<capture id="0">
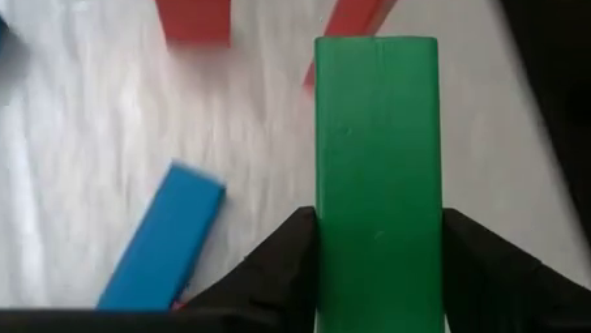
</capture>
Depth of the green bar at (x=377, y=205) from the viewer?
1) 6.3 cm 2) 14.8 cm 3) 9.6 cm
3) 9.6 cm
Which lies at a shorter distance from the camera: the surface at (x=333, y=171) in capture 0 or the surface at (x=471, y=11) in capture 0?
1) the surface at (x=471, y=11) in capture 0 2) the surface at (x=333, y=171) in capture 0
2) the surface at (x=333, y=171) in capture 0
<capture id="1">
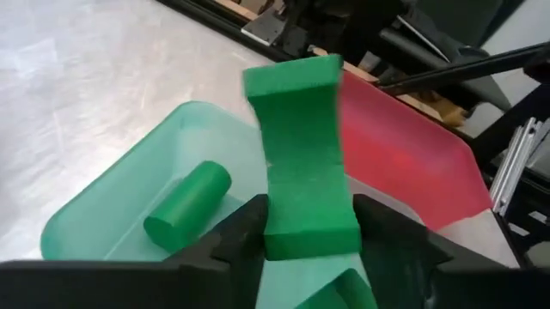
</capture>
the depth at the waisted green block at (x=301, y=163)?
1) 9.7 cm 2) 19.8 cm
1) 9.7 cm
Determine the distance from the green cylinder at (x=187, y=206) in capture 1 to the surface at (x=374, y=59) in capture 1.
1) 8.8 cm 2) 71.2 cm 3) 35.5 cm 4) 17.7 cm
2) 71.2 cm
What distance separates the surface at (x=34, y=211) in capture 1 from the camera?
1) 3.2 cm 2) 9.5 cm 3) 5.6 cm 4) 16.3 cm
4) 16.3 cm
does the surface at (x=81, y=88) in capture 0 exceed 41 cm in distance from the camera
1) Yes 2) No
2) No
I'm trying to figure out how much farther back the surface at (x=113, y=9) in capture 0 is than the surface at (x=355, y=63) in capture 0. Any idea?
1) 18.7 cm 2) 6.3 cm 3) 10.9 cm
3) 10.9 cm
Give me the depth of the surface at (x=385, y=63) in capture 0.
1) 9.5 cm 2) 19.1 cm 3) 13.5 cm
1) 9.5 cm
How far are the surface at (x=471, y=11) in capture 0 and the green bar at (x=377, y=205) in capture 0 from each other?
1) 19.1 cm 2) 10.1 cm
1) 19.1 cm
